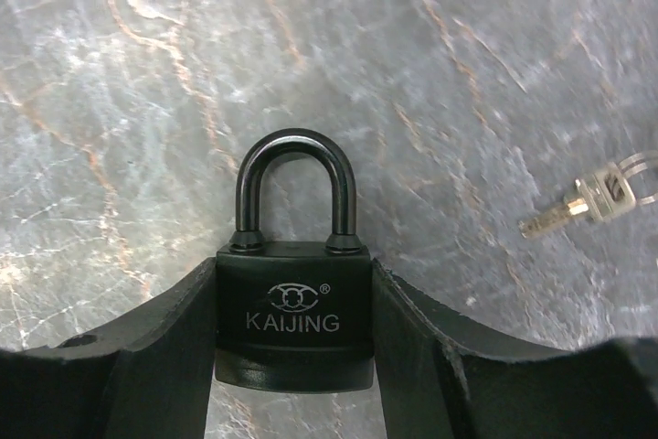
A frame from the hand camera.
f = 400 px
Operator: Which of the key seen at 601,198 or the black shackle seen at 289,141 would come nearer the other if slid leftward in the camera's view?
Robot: the key
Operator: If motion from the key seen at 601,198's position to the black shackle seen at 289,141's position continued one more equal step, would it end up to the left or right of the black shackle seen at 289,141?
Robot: left
